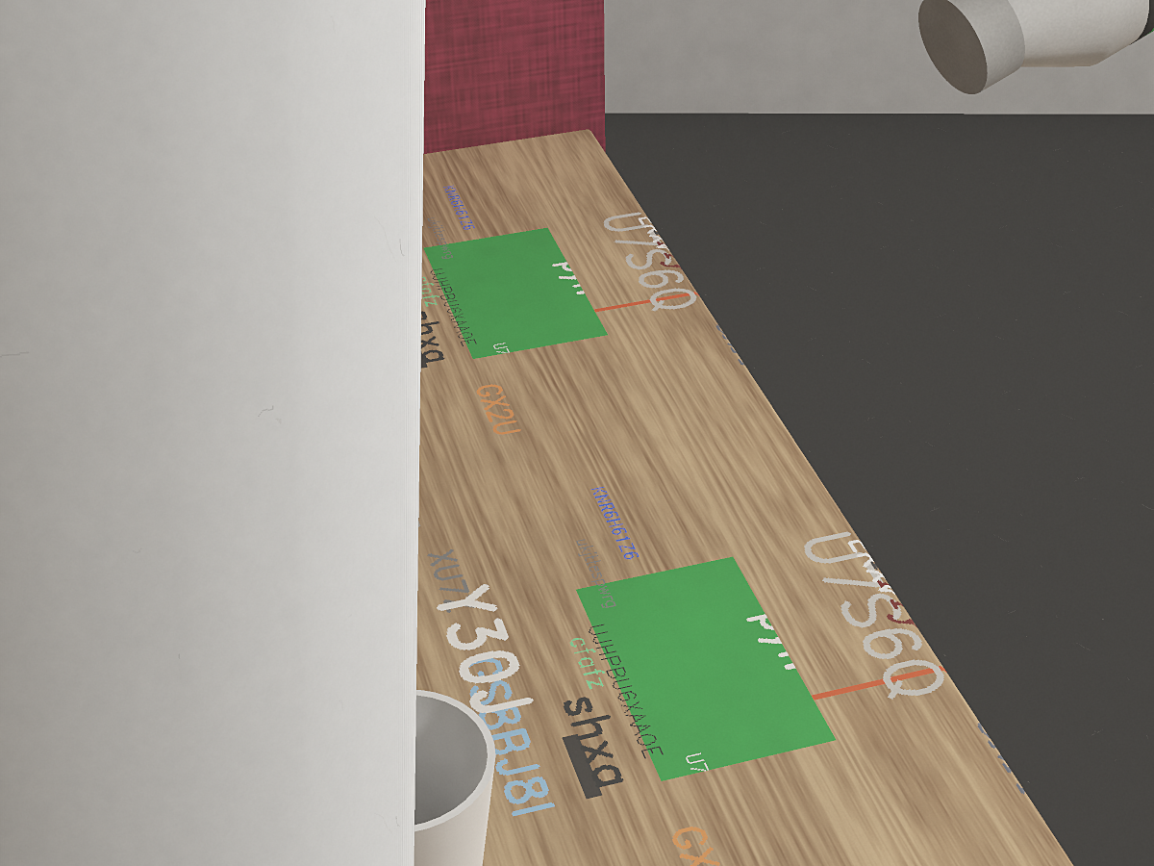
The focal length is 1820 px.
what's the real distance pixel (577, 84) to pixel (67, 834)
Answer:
109.2 cm.
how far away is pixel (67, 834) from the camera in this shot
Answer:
17.9 cm.
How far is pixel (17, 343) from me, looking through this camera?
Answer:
15.2 cm.
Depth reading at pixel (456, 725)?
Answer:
69.9 cm.
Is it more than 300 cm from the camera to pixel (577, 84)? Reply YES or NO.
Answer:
NO.
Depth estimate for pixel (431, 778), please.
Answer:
71.9 cm.
